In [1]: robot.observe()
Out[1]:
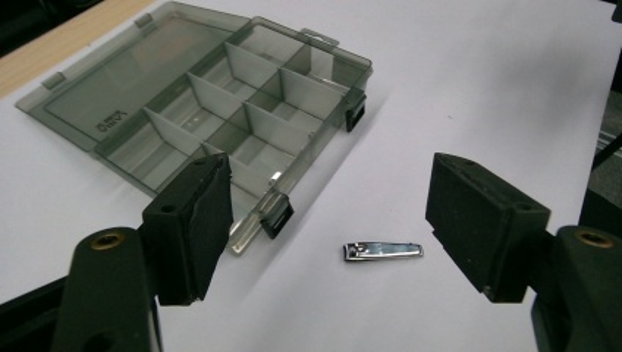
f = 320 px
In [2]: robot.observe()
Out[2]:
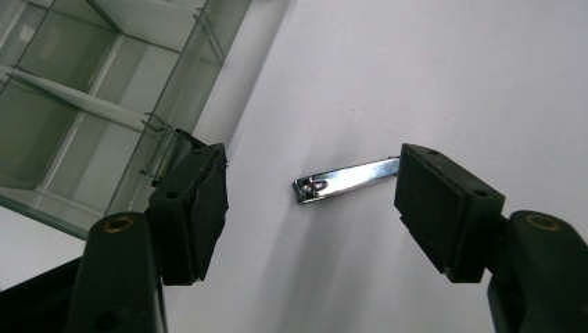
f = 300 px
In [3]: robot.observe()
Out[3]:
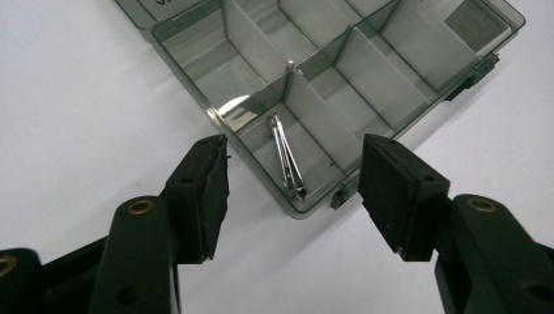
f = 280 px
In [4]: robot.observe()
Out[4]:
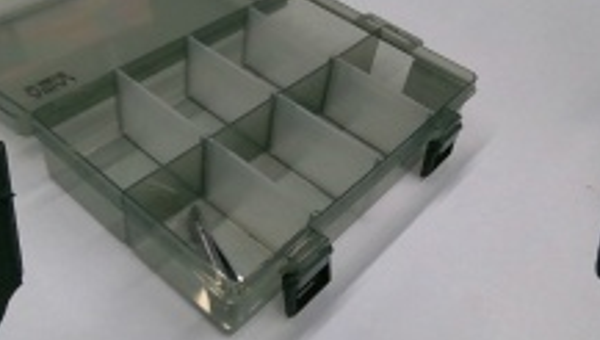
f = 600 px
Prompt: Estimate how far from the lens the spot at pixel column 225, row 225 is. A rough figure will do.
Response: 11 in

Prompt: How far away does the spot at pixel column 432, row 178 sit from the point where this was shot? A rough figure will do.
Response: 13 in

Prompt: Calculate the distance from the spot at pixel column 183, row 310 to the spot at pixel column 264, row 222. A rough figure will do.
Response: 2 in

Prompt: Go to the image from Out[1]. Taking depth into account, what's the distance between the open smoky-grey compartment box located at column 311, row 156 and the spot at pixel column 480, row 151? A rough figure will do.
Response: 6 in

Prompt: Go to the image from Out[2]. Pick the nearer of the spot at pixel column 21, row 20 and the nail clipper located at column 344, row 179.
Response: The nail clipper located at column 344, row 179

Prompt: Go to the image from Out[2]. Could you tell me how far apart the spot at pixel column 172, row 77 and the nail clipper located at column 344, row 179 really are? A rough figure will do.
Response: 3 in

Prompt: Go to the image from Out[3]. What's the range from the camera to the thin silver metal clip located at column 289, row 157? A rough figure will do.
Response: 7 in

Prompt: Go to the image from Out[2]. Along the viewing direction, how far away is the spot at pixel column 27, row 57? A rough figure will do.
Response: 5 in

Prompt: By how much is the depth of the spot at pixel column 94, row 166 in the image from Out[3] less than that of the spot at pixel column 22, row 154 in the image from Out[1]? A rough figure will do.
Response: 4 in

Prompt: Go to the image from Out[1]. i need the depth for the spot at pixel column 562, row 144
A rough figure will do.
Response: 11 in

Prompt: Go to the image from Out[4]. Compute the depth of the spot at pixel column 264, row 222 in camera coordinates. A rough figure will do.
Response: 11 in

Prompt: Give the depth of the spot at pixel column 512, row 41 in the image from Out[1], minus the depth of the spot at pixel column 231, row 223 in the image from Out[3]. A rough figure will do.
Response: 7 in

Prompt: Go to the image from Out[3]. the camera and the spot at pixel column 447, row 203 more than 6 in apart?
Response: No

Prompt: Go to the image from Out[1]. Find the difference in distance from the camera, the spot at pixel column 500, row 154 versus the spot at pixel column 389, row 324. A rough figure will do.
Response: 3 in

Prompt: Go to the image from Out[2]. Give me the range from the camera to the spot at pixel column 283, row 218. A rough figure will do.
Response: 6 in

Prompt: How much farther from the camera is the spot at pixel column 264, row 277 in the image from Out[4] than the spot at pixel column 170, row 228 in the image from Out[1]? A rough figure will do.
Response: 6 in

